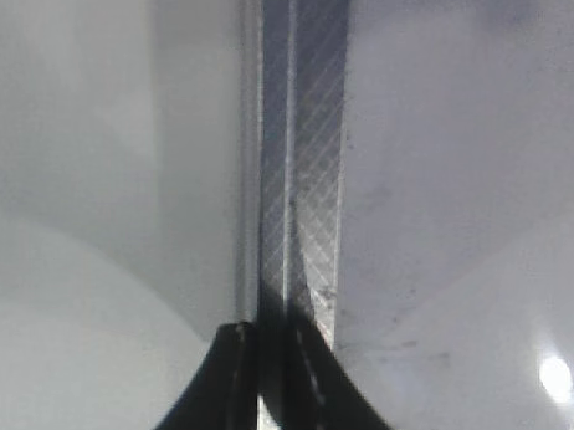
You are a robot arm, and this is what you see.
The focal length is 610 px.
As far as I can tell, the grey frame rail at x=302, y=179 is 11.9 centimeters from the camera.
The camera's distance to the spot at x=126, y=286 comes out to 12.4 centimeters.
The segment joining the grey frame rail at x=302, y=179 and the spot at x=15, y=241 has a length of 5.6 centimeters.
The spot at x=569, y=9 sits 11.9 centimeters from the camera.
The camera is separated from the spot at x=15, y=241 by 11.5 centimeters.
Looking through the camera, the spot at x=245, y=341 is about 10.7 centimeters away.
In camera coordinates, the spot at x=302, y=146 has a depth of 11.7 centimeters.
